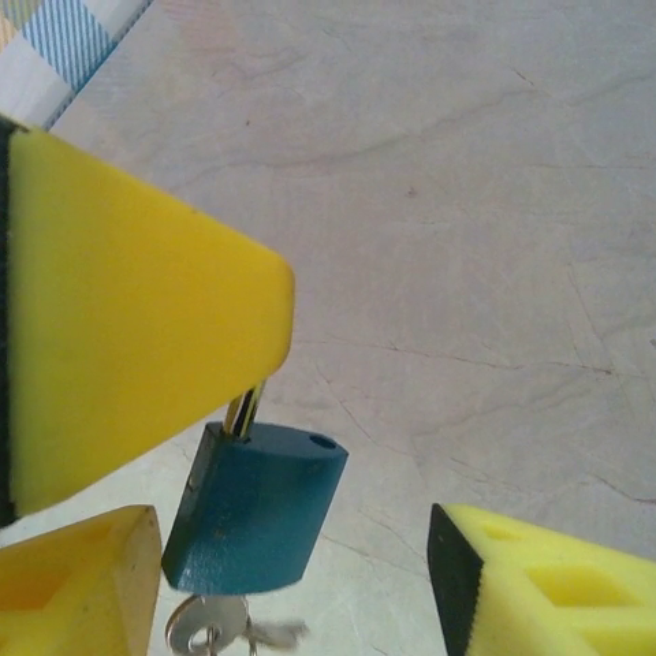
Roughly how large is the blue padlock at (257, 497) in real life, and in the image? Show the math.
Physical span ~ 2.6 cm
Edge pixels: (226, 595), (281, 426)
Span in the image = sqrt((281 - 226)**2 + (595 - 426)**2) = 178 px
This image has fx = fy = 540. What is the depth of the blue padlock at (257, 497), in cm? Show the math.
Depth = focal length * physical span / span in the image = 540 * 2.6 / 178 = 7.9 cm
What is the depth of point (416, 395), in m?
0.261
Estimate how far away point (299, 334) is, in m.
0.313
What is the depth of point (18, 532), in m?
0.342
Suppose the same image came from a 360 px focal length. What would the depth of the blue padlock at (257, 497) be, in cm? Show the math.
Depth = focal length * physical span / span in the image = 360 * 2.6 / 178 = 5.3 cm
